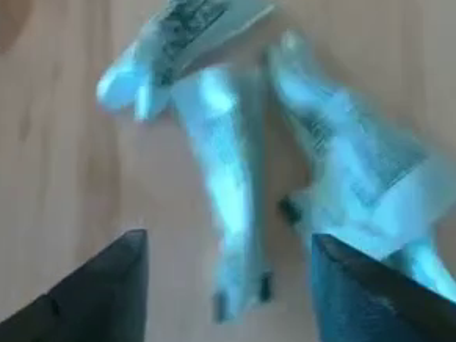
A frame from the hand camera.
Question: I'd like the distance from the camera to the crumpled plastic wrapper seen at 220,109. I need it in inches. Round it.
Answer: Around 5 in

